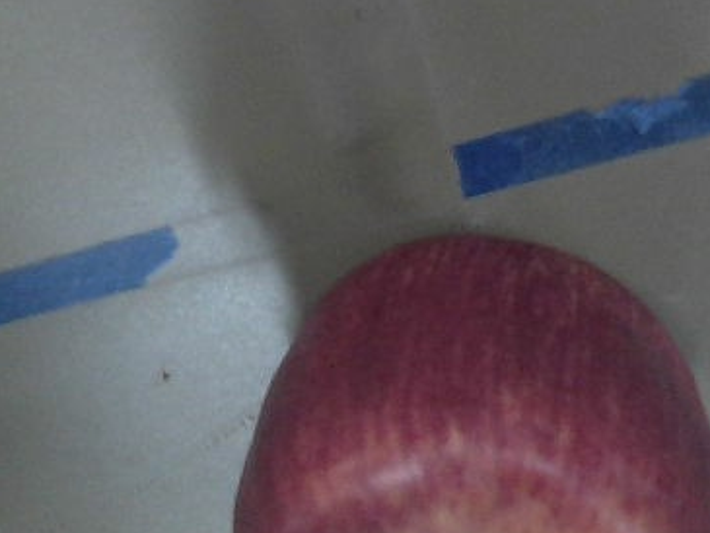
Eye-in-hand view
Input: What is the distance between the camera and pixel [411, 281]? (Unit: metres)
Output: About 0.140 m.
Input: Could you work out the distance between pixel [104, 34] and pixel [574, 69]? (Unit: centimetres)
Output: About 7.3 cm.
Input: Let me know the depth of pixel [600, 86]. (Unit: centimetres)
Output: About 14.0 cm.
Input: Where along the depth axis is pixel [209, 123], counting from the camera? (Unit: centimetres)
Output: About 14.7 cm.
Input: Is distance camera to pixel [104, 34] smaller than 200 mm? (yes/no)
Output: Yes.
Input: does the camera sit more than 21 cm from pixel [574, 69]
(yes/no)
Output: No.
